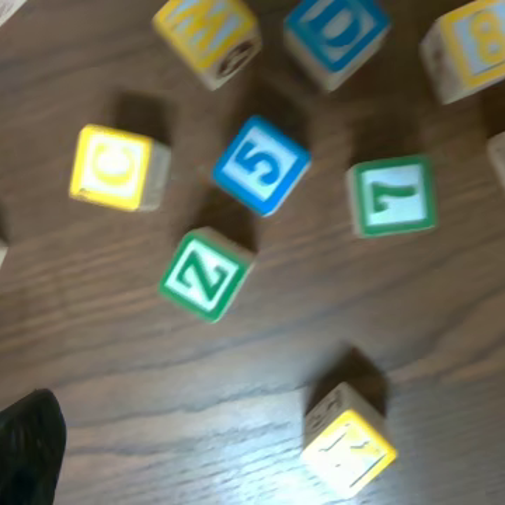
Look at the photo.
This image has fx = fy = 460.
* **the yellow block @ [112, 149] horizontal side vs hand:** left
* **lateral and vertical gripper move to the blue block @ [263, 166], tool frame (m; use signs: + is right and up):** -0.007, 0.025
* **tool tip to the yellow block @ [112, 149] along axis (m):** 0.118
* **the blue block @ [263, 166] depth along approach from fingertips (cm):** 11.3
